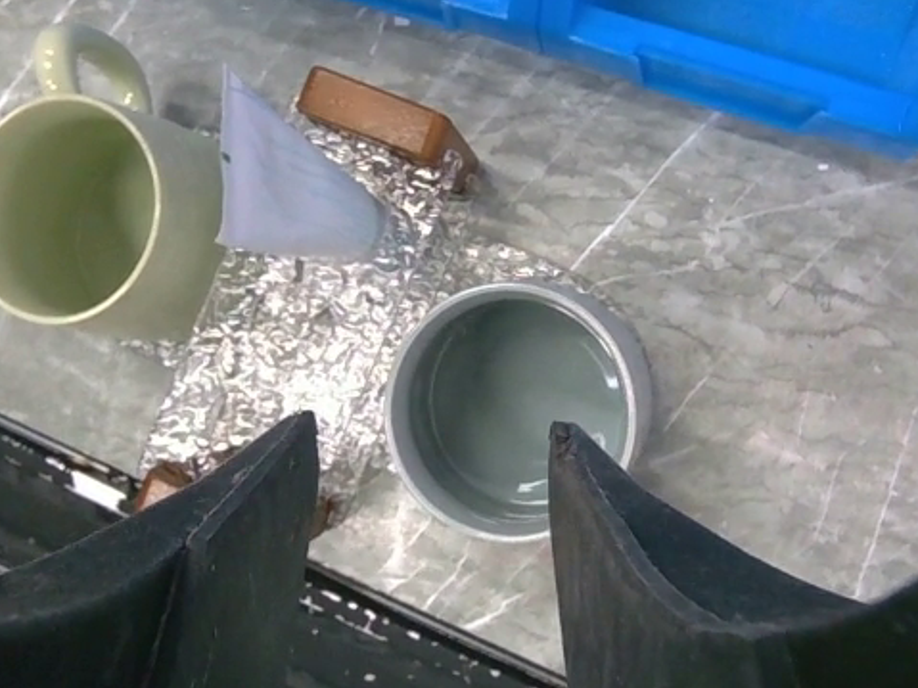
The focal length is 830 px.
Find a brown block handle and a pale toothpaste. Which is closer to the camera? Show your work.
Brown block handle: at (384, 115), depth ≈ 31.3 cm
Pale toothpaste: at (284, 183), depth ≈ 25.4 cm
Compare the depths: 25.4 < 31.3
Closer: pale toothpaste
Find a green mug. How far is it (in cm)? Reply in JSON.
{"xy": [64, 211], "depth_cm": 38.6}
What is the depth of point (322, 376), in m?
0.327
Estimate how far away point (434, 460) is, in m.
0.334
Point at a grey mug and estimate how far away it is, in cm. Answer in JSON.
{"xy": [518, 403], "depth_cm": 37.0}
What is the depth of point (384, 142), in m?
0.313
